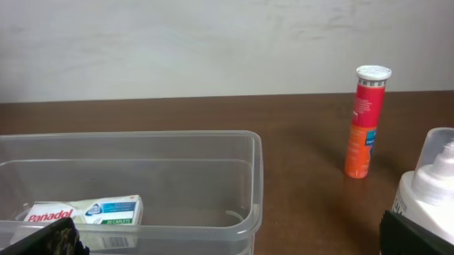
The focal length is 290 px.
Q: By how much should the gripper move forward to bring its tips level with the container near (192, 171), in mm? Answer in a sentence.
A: The fingertips would draw level with the container near (192, 171) after a forward move of 199 mm.
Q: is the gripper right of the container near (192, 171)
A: Yes
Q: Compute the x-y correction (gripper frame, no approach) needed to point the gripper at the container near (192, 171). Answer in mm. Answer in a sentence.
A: Aligning the claw with the container near (192, 171) in the gripper's own frame takes 28 mm left and 107 mm down.
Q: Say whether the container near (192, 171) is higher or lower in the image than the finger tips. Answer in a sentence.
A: In the image, the container near (192, 171) appears higher than the finger tips.
